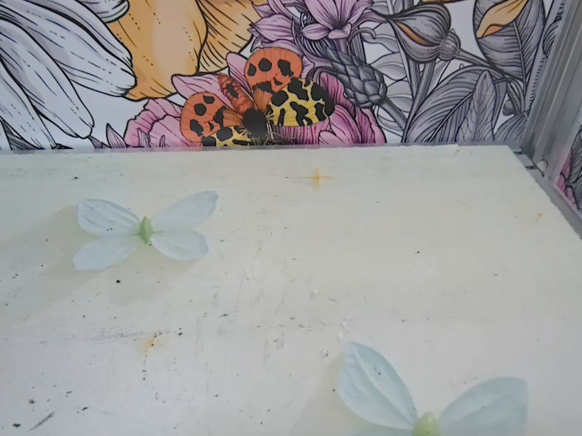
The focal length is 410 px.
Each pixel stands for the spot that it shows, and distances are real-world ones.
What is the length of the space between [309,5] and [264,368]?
30.7 centimetres

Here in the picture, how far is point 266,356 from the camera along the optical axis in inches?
9.05

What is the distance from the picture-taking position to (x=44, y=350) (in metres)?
0.24

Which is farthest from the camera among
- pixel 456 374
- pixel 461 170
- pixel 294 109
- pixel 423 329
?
pixel 294 109

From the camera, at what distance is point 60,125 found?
1.480ft

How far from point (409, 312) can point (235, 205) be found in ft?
0.54

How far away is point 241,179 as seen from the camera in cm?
37.2

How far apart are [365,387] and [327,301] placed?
0.204 ft

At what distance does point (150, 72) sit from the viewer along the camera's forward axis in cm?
42.6

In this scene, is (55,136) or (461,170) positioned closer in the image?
(461,170)

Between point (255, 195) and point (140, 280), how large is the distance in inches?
4.43

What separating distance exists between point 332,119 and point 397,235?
183 mm

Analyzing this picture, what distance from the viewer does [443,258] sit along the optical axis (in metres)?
0.28

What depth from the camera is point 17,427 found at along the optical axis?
0.21 metres

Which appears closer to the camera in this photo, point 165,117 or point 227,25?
point 227,25

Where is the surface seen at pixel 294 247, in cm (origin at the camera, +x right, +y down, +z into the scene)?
(0.5, 2.2, 30.1)

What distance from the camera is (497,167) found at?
14.74 inches

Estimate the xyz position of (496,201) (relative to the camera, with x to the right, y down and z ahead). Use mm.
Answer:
(176, -13, 334)

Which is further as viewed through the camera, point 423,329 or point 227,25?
point 227,25

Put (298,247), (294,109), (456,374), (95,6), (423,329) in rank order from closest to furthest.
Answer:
1. (456,374)
2. (423,329)
3. (298,247)
4. (95,6)
5. (294,109)

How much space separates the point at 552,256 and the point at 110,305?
0.30 m

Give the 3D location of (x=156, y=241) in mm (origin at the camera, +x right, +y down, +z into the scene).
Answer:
(-93, 19, 311)

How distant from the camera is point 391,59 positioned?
41.8 centimetres
